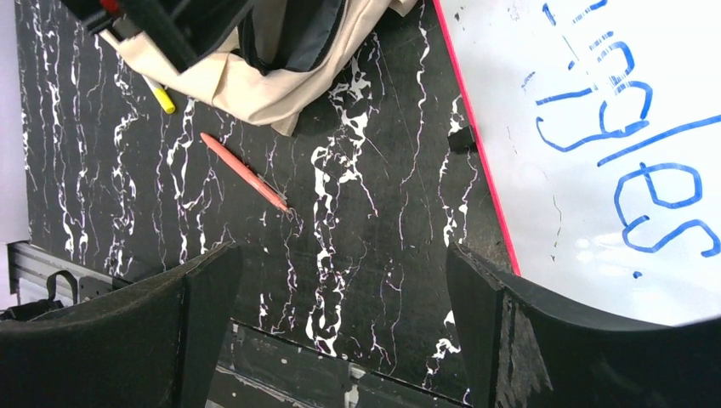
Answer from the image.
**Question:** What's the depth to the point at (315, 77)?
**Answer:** From the viewpoint of this photo, the point at (315, 77) is 0.294 metres away.

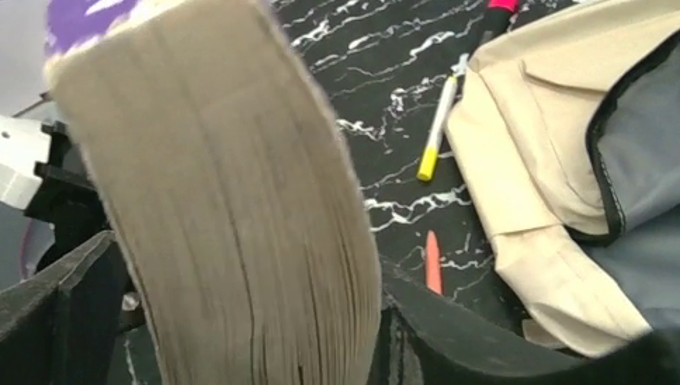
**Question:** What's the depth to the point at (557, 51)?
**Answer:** From the viewpoint of this photo, the point at (557, 51) is 0.565 metres away.

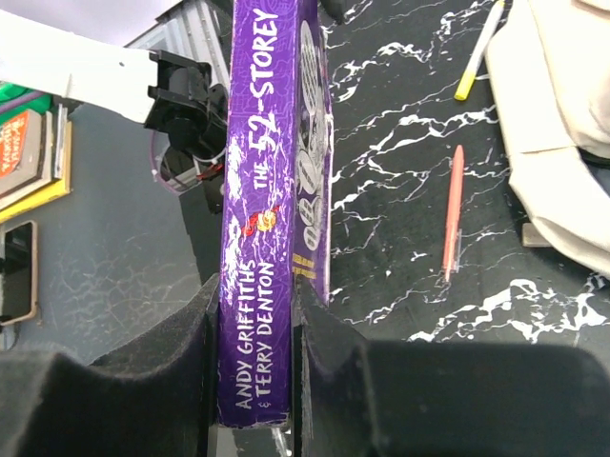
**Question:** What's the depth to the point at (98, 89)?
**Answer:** From the viewpoint of this photo, the point at (98, 89) is 0.414 metres away.

